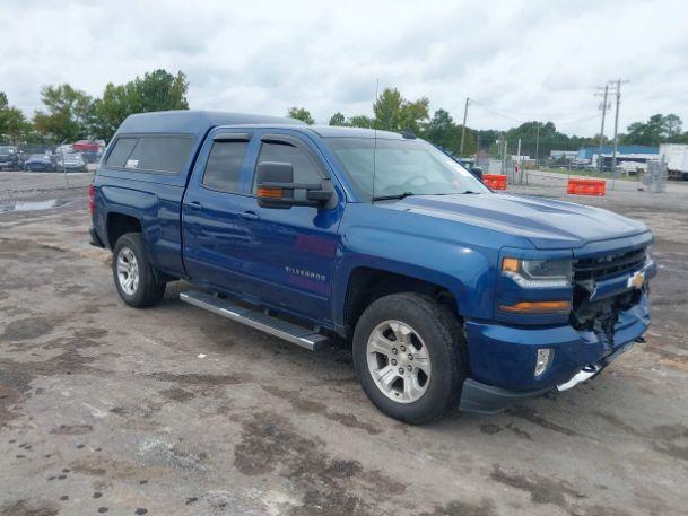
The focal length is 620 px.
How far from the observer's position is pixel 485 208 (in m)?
4.18

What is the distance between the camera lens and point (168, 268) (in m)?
6.04

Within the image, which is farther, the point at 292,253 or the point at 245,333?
the point at 245,333

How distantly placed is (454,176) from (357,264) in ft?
5.25

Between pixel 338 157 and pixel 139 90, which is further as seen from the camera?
pixel 139 90

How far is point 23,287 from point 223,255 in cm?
376

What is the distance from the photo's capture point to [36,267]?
8.81 m

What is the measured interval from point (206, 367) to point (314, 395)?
1.05 m

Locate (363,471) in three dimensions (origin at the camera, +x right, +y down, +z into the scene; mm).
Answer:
(107, 1193, 3455)

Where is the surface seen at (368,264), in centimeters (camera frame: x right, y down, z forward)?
(16, 4, 402)

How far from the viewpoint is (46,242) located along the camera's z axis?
1083 cm

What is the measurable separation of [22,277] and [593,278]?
724cm

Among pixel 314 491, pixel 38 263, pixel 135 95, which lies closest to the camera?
pixel 314 491

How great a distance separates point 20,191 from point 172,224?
19.5 m

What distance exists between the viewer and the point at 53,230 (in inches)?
480

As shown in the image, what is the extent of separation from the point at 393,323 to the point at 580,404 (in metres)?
1.59

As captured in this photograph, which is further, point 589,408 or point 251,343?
point 251,343

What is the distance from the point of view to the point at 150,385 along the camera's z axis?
460 centimetres

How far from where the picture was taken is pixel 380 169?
4.73 m

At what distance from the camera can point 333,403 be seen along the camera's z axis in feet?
14.3

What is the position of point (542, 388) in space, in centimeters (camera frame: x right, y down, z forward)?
(117, 77, 363)

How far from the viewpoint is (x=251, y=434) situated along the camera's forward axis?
3.86 m

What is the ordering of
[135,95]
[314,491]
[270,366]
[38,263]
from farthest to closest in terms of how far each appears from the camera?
[135,95] > [38,263] > [270,366] > [314,491]
